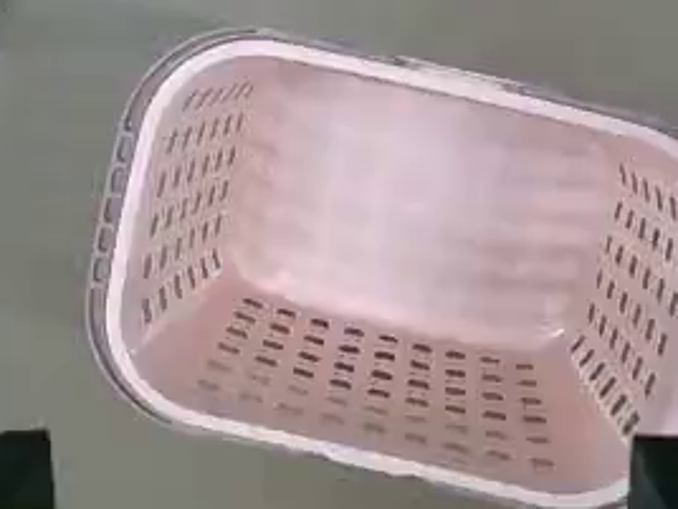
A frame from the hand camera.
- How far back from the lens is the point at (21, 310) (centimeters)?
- 67.8 cm.
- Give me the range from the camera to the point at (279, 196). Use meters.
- 0.637 m.
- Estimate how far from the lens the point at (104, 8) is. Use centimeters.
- 62.4 cm.
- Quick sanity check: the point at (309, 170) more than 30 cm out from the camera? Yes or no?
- Yes.
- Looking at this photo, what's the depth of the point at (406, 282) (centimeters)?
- 64.4 cm.
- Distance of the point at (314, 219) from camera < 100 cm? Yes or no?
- Yes.
